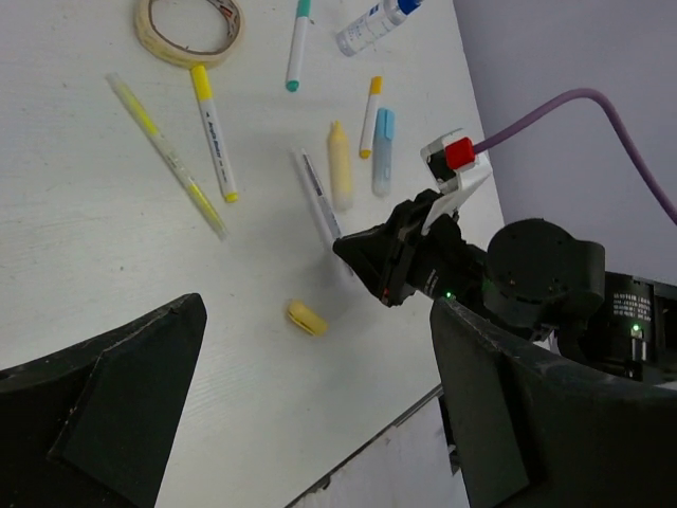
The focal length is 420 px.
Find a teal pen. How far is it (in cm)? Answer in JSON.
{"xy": [384, 132], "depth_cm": 52.9}
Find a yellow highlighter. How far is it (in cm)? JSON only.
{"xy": [119, 85], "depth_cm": 32.3}
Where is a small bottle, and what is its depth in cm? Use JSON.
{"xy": [388, 18], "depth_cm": 46.2}
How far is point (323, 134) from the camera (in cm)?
47.3
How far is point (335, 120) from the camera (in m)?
0.490
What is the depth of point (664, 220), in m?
0.650
